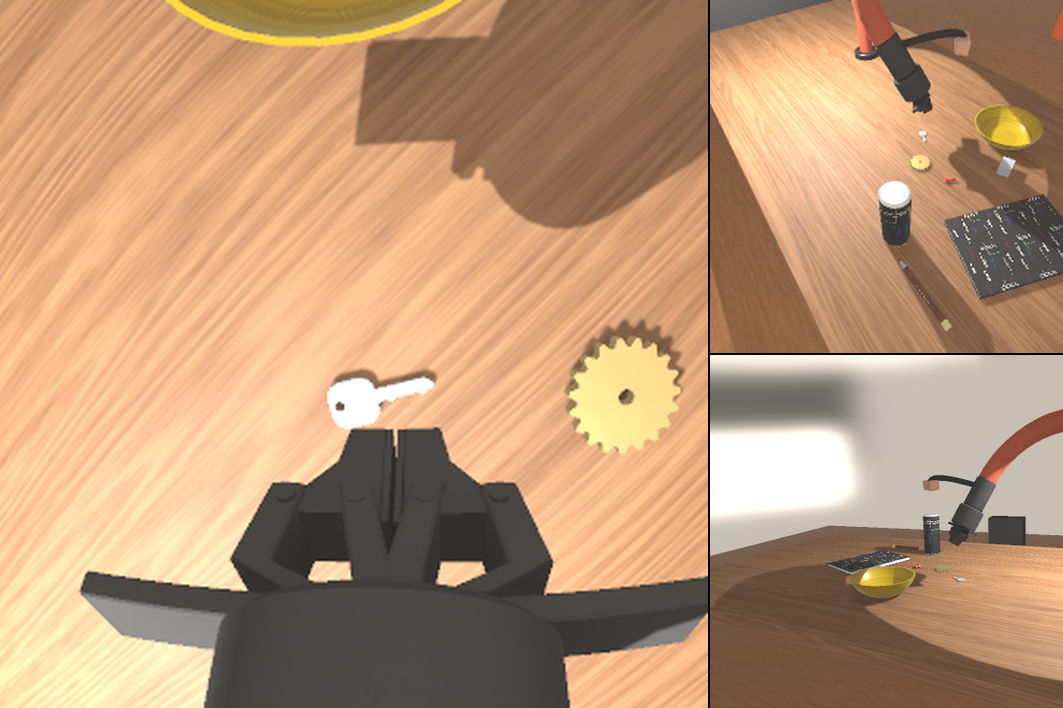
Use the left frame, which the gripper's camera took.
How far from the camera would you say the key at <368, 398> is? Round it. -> Looks like 9 in.
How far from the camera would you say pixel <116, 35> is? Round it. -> Looks like 9 in.
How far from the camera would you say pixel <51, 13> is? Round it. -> Looks like 9 in.
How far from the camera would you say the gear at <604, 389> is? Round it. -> Looks like 9 in.
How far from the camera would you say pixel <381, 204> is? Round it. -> Looks like 9 in.
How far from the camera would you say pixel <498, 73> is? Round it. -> Looks like 8 in.
